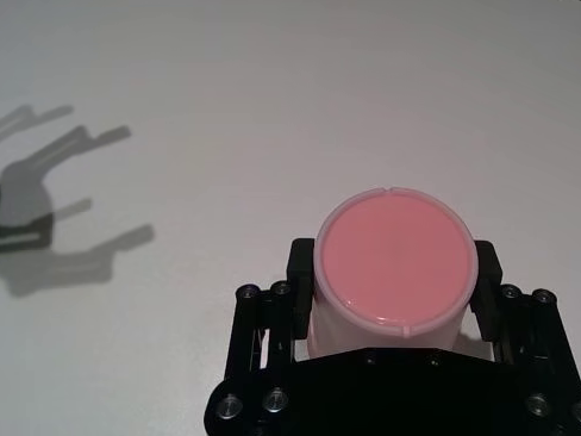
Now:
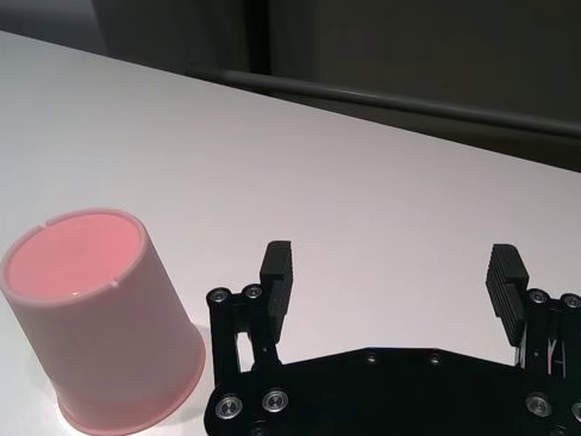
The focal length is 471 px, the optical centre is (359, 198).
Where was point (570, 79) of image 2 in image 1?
out of view
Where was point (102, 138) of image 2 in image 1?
[291, 27]
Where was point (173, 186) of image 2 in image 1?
[382, 100]
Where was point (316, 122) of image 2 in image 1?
[536, 10]
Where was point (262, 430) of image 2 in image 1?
on the gripper
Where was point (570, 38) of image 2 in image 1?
out of view
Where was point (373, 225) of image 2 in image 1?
out of view
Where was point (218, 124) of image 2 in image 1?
[417, 9]
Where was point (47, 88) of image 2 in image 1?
out of view
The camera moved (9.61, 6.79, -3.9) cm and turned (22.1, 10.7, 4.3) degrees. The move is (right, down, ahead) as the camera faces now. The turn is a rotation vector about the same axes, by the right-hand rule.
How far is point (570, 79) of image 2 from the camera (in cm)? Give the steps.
Same point in image 1: out of view, so can't triangulate
Estimated depth ≈ 82.5 cm
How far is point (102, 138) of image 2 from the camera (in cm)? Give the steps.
Same point in image 1: (291, 27)
Lens distortion: small
With the camera's turn undone = (291, 27) rotated by (-22.1, -10.7, -4.3) degrees = (198, 221)
Parallax in x = 198 − 102 = 96 px
Pixels from centre = 198 − 359 = -161 px
Depth = (focal length × move right − pixels from centre × move ahead) / parallax = (471 × 9.61 − (-161) × (-3.9)) / 96 = (4526.31 − 627.9) / 96 = 3898.41 / 96 = 40.6 cm
